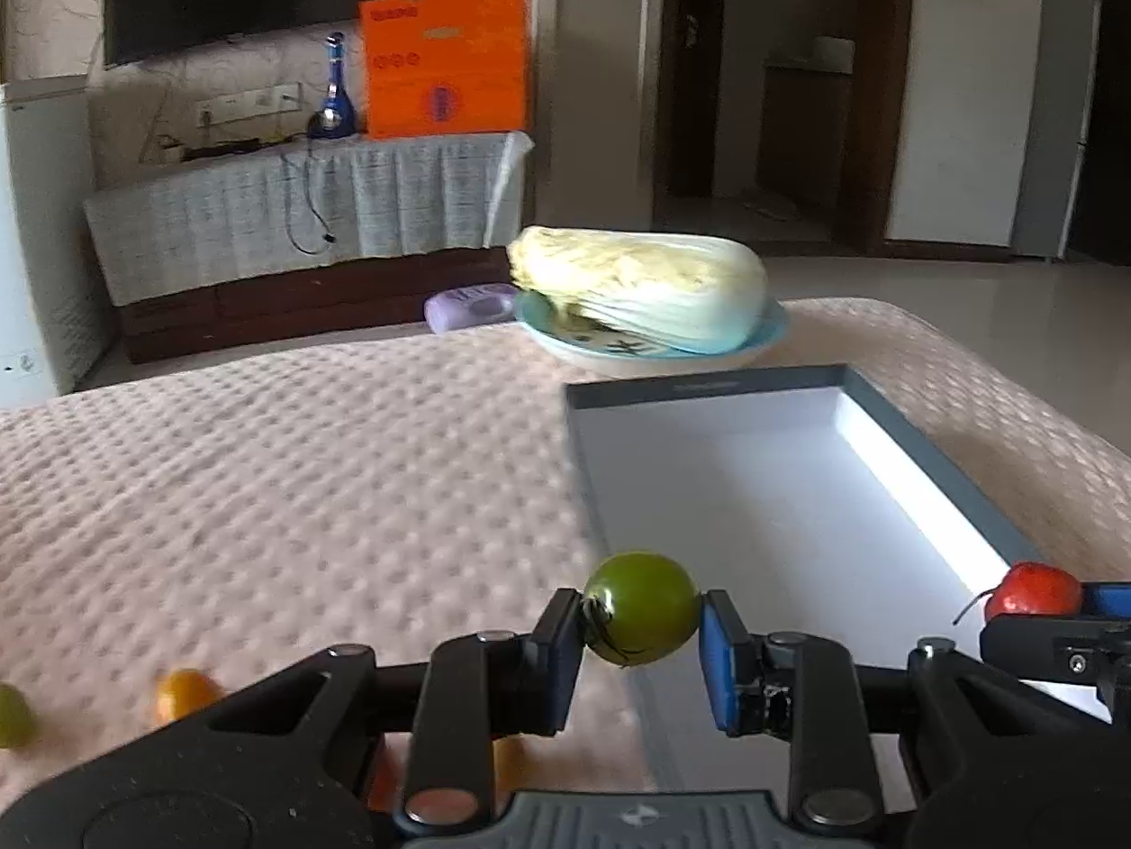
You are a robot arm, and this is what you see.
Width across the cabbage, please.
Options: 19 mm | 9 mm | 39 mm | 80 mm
80 mm
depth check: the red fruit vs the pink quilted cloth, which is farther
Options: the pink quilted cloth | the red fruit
the pink quilted cloth
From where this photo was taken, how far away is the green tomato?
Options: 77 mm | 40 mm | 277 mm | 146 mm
146 mm
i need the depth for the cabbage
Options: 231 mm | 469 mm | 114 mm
469 mm
